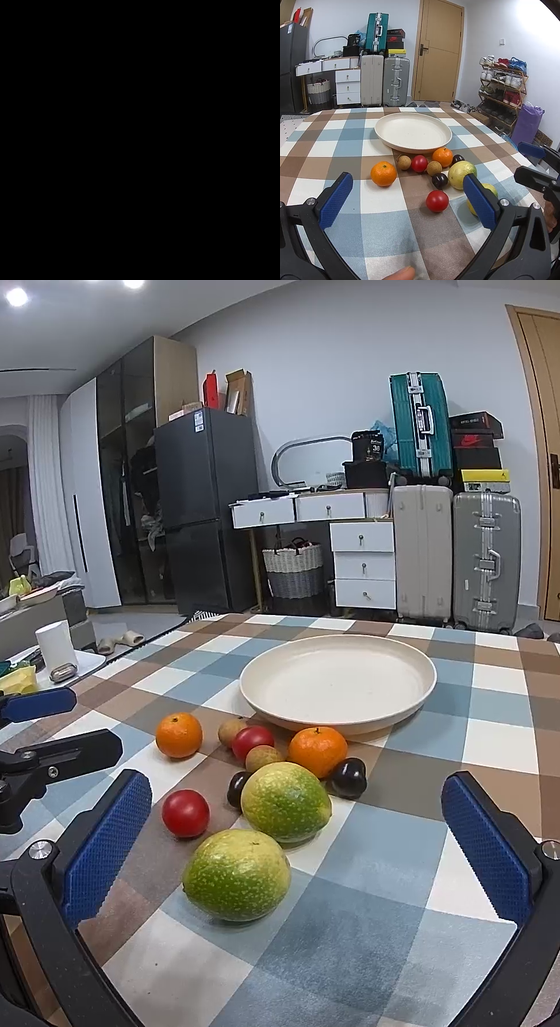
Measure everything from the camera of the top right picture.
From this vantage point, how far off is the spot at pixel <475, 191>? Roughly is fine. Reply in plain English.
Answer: Close to 3 in.
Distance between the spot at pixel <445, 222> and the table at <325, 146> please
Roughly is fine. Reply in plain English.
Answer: Roughly 13 in.
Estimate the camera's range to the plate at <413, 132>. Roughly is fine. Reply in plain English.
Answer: That's 16 in.
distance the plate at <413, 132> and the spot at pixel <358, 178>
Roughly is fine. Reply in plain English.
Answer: Roughly 9 in.
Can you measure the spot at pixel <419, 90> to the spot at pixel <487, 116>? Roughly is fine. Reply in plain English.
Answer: They're about 57 in apart.
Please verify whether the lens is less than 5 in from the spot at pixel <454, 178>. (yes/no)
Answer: No.
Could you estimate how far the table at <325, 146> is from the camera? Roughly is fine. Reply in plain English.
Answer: Somewhere near 11 in.
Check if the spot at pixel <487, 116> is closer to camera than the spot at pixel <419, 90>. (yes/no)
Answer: Yes.
